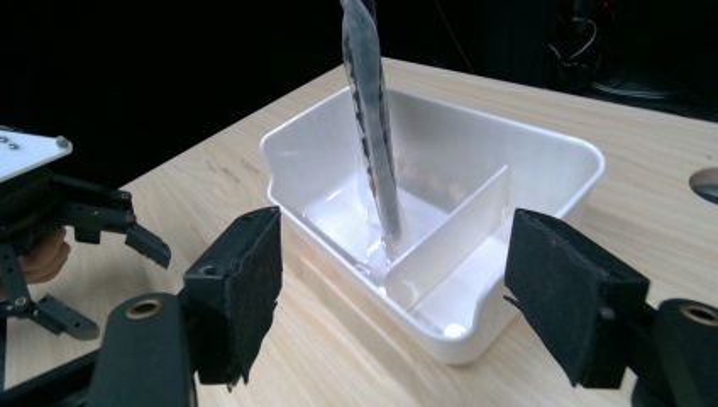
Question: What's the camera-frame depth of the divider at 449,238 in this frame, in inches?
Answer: 9.9

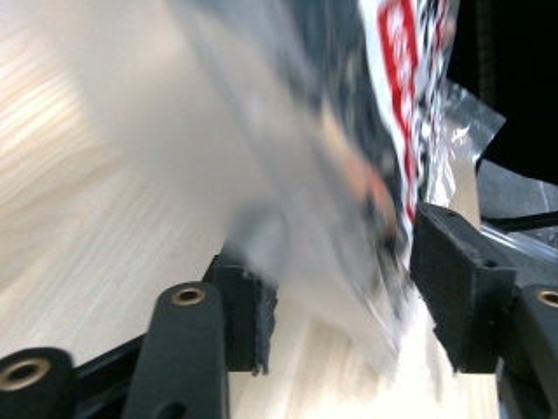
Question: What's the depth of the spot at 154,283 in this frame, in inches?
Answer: 7.3

